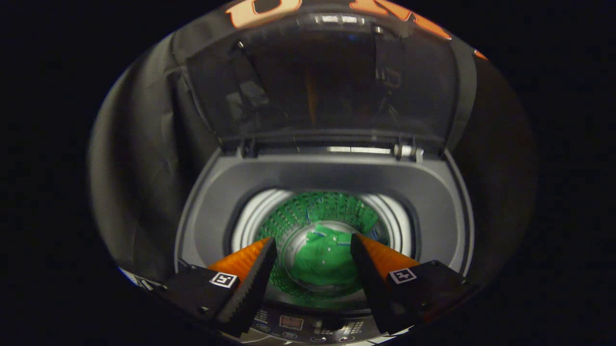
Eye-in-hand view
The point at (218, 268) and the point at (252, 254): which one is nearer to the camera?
The point at (218, 268).
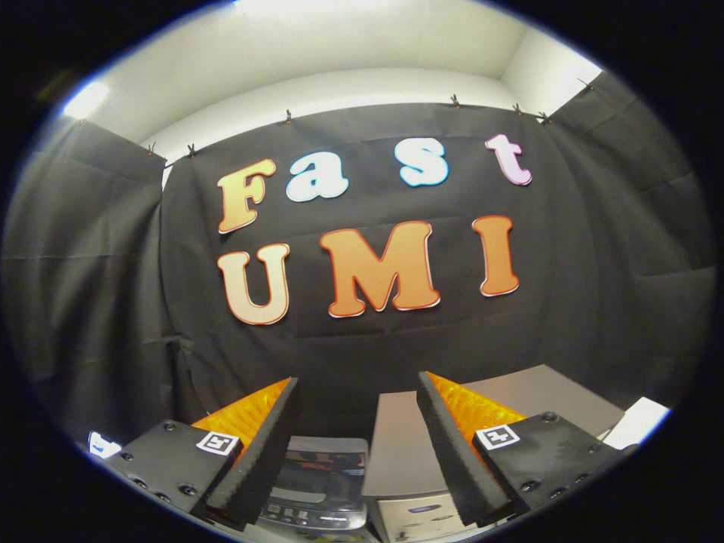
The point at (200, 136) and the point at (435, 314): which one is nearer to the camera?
The point at (435, 314).
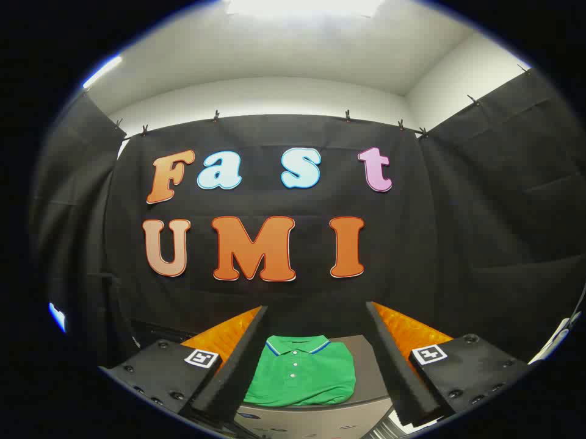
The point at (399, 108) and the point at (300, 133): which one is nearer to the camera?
The point at (300, 133).
